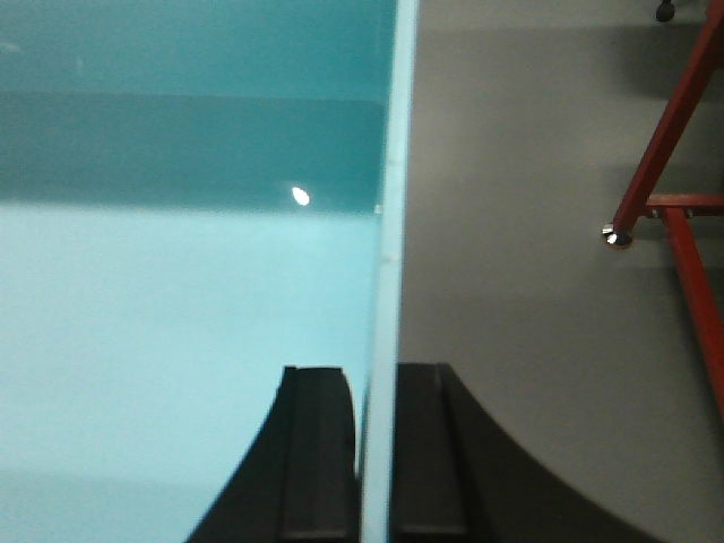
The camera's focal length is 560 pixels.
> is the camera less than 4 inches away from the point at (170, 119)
No.
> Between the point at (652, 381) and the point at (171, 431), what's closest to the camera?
point at (171, 431)
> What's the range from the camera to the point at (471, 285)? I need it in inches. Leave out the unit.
56.6
